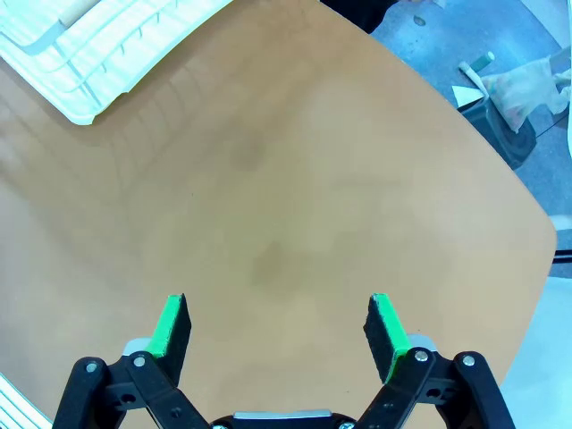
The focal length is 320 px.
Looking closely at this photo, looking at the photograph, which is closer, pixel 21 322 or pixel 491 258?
pixel 21 322

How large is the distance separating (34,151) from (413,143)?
426 millimetres

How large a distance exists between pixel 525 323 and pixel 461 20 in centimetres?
186.1

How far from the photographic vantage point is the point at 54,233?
27.1cm

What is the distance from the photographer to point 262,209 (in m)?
0.308

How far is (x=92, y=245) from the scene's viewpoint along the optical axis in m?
0.277

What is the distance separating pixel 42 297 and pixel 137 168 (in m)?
0.170

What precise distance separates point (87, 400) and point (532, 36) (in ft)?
9.231

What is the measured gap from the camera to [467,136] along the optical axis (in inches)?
14.06

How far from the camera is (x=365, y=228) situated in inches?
12.71

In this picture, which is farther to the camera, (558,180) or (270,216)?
(558,180)

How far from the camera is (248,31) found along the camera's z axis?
328 millimetres

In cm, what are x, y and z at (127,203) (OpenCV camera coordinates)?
(-15.3, -1.6, 28.7)

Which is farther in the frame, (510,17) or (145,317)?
(510,17)

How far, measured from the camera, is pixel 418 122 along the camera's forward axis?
34.7 cm

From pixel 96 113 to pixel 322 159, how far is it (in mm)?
237

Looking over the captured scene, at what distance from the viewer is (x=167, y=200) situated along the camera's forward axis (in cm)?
29.4

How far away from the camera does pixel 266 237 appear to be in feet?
1.003

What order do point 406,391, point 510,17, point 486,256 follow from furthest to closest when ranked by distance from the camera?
point 510,17
point 486,256
point 406,391

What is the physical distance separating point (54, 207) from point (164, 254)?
13.1 centimetres

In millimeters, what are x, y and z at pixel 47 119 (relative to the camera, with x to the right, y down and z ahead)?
(-266, -112, 280)

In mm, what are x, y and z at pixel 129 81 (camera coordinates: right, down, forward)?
(-164, -145, 291)

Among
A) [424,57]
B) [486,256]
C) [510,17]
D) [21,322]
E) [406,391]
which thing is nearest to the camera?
[406,391]
